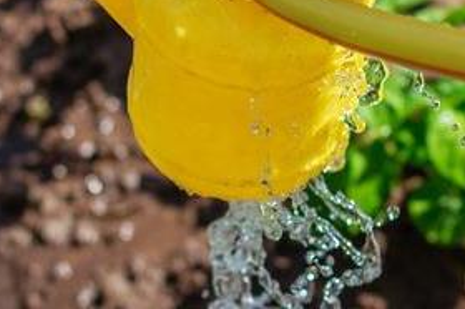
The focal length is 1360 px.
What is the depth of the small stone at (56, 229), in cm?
229.3
